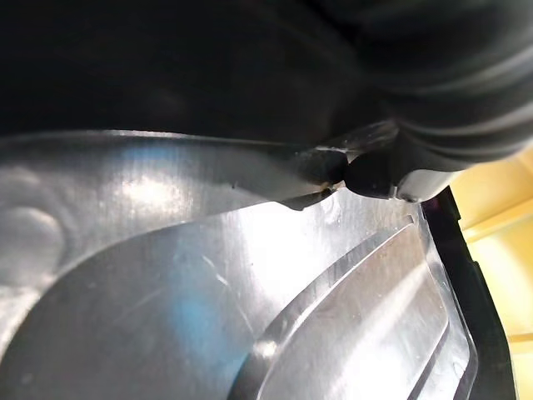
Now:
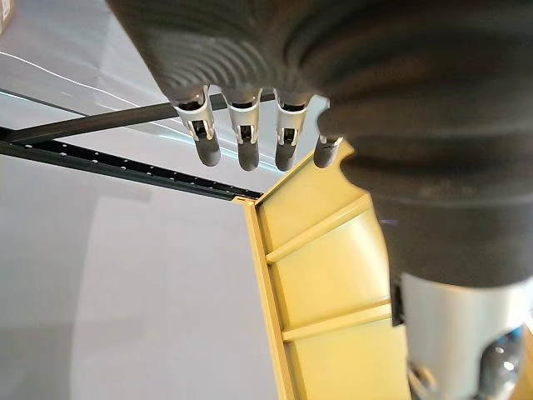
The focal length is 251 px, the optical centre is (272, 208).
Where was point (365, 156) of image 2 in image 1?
on the gripper
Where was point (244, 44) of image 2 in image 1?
moved
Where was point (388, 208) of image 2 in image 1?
on the gripper
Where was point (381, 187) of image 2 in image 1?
on the gripper
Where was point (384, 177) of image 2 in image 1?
on the gripper
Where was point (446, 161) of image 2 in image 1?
on the gripper
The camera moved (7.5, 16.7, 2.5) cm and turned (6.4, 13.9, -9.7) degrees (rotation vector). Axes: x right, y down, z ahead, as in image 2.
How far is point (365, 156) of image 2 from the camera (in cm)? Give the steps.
Same point in image 1: it moves with the camera, so can't triangulate
Depth ≈ 6.5 cm
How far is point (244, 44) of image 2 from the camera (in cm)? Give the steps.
Same point in image 1: it moved, so can't triangulate
Depth ≈ 6.3 cm
